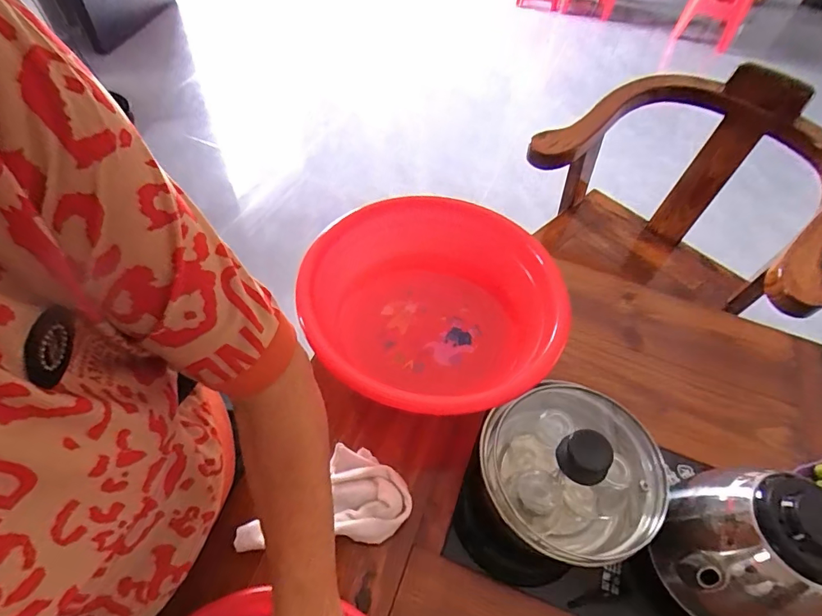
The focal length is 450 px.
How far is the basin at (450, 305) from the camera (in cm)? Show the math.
Opposite edges: (294, 305), (570, 305)
Physical size ≈ 35.0 cm
Apparent size = 570 - 294 = 276 px
Distance from the camera = focal length · physical size / apparent size = 450 · 35.0 / 276 = 57.1 cm
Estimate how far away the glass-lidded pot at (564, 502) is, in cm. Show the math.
Opposite edges: (480, 474), (668, 474)
Physical size ≈ 18.1 cm
Apparent size = 668 - 480 = 188 px
Distance from the camera = focal length · physical size / apparent size = 450 · 18.1 / 188 = 43.3 cm
